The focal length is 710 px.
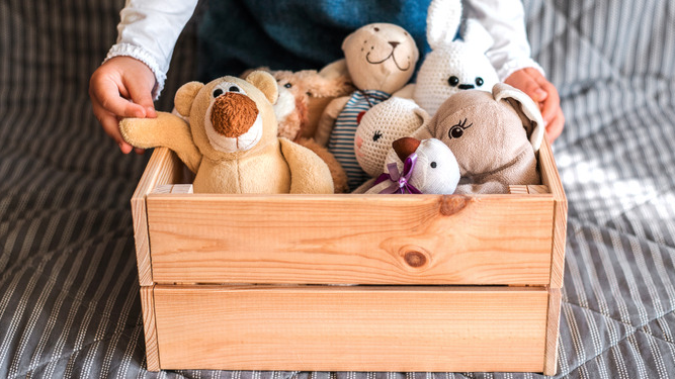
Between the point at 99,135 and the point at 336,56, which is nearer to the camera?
the point at 336,56

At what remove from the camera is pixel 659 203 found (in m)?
1.03

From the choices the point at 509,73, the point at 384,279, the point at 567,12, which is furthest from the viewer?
the point at 567,12

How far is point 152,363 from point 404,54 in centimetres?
47

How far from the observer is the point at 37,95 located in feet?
4.25

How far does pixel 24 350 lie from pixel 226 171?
291 mm

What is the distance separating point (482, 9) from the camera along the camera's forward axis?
106 cm

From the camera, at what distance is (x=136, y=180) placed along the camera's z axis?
1140 mm

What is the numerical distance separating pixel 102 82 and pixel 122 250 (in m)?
0.23

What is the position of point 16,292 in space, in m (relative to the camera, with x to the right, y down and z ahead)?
(-0.38, 0.12, 0.86)

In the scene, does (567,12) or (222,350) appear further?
(567,12)

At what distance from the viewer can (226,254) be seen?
0.67 m

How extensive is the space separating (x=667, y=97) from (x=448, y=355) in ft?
2.62

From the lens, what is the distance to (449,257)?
0.66 m

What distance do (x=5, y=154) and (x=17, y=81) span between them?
174 millimetres

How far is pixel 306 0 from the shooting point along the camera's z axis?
99 centimetres

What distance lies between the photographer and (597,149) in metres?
1.19

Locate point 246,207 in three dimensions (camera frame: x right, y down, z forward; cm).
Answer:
(-8, 2, 65)

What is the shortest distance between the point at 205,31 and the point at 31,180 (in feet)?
1.16

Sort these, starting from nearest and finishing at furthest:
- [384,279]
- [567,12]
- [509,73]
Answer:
[384,279]
[509,73]
[567,12]

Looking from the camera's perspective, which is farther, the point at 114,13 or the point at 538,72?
the point at 114,13

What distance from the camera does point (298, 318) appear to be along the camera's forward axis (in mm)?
698

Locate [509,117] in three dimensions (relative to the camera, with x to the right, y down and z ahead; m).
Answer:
(0.18, -0.07, 0.73)
